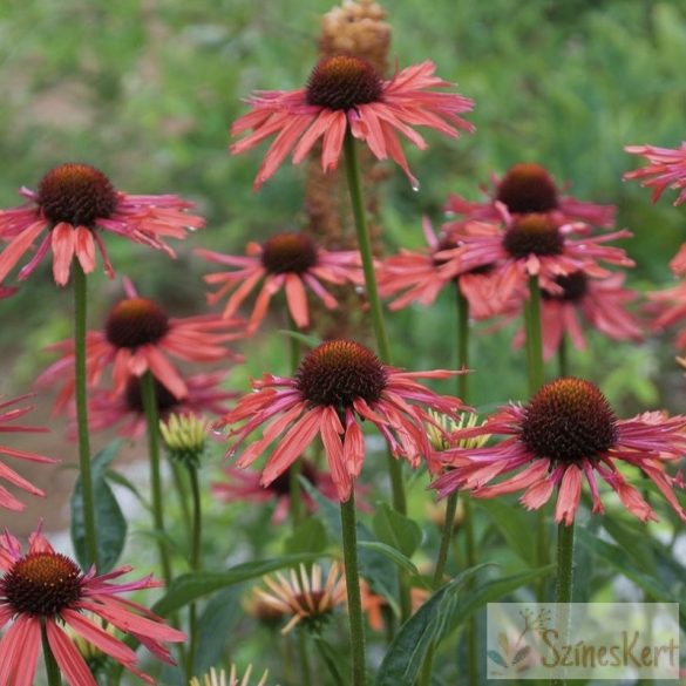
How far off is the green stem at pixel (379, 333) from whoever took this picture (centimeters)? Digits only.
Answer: 82.3
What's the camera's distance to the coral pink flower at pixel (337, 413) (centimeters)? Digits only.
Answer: 72.7
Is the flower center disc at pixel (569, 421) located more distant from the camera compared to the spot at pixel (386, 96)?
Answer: No
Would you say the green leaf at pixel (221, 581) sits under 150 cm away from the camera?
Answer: Yes
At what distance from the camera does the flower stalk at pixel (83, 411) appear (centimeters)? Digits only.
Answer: 81.0
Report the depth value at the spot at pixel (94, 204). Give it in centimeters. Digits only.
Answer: 83.4
